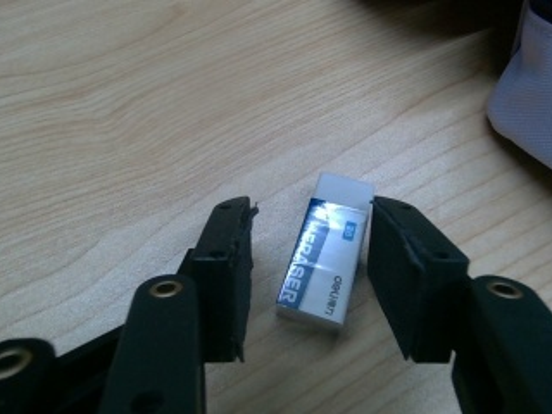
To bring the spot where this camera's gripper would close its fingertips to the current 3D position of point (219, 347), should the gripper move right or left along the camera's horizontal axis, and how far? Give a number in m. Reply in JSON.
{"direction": "left", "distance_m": 0.020}

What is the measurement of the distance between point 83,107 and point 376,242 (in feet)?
0.39

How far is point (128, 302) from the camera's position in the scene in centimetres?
10.6

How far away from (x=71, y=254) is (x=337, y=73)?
11.6 cm

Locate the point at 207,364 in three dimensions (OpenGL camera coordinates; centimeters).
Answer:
(-1.8, -4.2, -9.9)

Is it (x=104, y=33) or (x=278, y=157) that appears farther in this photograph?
(x=104, y=33)

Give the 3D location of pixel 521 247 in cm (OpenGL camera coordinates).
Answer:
(7.5, -1.2, -11.4)

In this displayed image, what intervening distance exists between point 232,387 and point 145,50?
0.13m

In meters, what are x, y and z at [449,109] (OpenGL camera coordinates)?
(0.065, 0.036, -0.140)

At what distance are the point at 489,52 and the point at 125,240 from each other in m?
0.16

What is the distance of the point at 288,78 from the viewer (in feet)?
0.48

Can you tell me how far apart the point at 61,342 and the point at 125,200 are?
45mm

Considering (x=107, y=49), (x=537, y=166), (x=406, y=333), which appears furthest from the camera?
(x=107, y=49)

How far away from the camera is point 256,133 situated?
135 mm

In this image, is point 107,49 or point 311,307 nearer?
point 311,307

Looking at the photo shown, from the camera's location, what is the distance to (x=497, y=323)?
0.06m

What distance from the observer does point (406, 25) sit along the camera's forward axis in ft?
0.53

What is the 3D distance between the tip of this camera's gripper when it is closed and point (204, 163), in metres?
0.04

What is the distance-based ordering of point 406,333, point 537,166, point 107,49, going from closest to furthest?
1. point 406,333
2. point 537,166
3. point 107,49

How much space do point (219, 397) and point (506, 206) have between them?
0.10 m

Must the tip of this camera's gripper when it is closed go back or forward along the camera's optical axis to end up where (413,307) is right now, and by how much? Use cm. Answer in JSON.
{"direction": "back", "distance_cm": 4.1}

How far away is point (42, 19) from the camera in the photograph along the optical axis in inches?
6.51

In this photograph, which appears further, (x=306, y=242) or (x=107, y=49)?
(x=107, y=49)

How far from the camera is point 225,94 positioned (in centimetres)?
14.4

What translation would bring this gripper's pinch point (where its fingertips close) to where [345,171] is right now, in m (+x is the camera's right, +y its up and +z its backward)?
(0.015, 0.020, -0.014)

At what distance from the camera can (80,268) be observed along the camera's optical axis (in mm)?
111

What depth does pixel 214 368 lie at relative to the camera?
0.10 m
